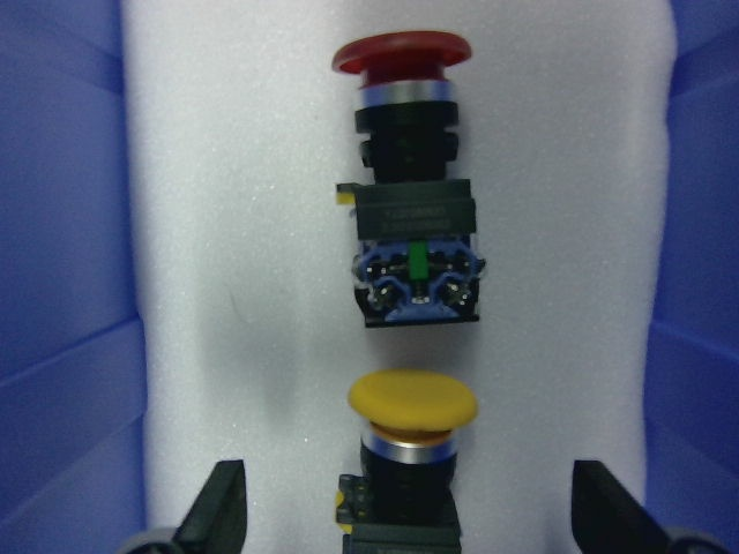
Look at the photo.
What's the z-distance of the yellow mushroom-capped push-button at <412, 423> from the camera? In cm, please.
Its depth is about 15.1 cm.
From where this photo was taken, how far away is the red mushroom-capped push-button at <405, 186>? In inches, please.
It's roughly 5.8 in from the lens.
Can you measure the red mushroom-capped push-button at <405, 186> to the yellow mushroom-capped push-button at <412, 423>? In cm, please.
That's roughly 6.7 cm.
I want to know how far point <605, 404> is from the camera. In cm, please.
I'd say 19.4 cm.
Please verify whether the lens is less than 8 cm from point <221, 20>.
No.
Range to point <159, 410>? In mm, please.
Close to 196 mm.
